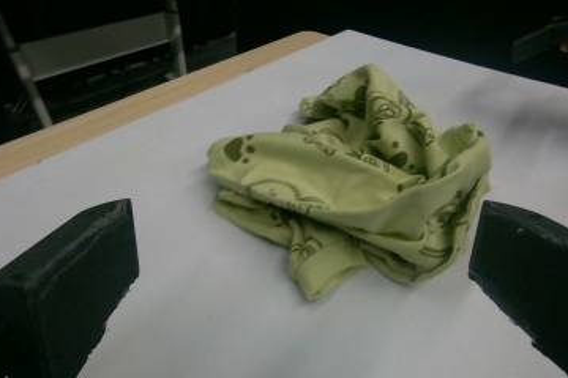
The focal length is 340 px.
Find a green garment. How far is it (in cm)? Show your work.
Pixel: (357, 186)
Edge pixels: (267, 238), (478, 129)
Apparent span = sqrt((478 - 267)^2 + (238 - 129)^2) = 237 px
Physical span: about 17.3 cm
Distance = focal length * physical span / apparent span = 340 * 17.3 / 237 = 24.8 cm
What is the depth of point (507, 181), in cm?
34.1
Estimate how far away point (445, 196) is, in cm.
20.7
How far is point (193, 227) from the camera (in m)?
0.281
